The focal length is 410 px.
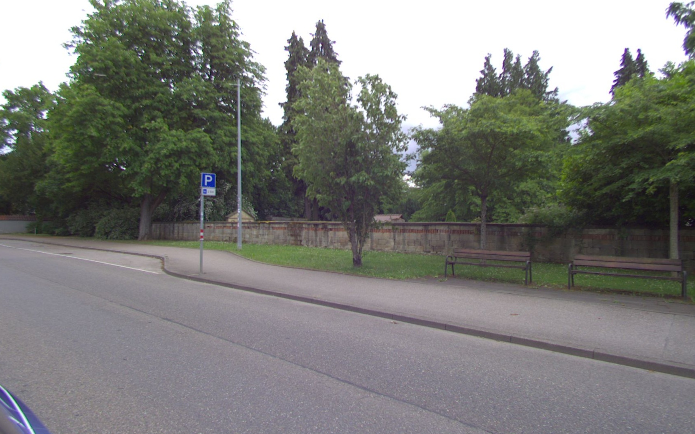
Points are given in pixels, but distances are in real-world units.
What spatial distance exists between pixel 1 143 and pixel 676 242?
52.3m

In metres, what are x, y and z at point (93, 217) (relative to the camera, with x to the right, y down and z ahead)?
(-21.91, 0.04, 34.94)

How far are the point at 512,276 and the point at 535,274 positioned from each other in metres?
0.80

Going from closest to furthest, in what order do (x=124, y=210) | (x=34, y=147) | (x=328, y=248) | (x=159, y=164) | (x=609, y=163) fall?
(x=609, y=163) → (x=328, y=248) → (x=159, y=164) → (x=124, y=210) → (x=34, y=147)

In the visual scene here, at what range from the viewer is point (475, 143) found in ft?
42.8

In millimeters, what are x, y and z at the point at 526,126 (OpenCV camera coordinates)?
(5033, -2481, 11524)

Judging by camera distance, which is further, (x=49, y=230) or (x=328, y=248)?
(x=49, y=230)

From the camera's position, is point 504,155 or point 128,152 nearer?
point 504,155

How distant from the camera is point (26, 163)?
117 ft

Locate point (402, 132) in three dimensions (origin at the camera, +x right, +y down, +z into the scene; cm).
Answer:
(184, -276, 1365)

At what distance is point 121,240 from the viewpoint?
3077 cm

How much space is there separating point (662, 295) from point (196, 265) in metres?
13.3

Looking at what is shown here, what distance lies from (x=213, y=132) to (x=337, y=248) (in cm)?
1322

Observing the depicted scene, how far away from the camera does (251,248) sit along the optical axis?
2206 cm

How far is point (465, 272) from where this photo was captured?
12.0m

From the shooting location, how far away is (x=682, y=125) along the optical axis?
9660 millimetres

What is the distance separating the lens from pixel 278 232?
2255 centimetres

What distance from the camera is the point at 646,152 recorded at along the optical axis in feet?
35.9

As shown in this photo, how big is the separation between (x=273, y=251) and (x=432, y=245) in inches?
295

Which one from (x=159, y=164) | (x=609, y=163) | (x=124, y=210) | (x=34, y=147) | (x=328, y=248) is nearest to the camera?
(x=609, y=163)

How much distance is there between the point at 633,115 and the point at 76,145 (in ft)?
88.9

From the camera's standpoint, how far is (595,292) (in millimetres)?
9107

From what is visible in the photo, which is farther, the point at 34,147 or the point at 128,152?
the point at 34,147
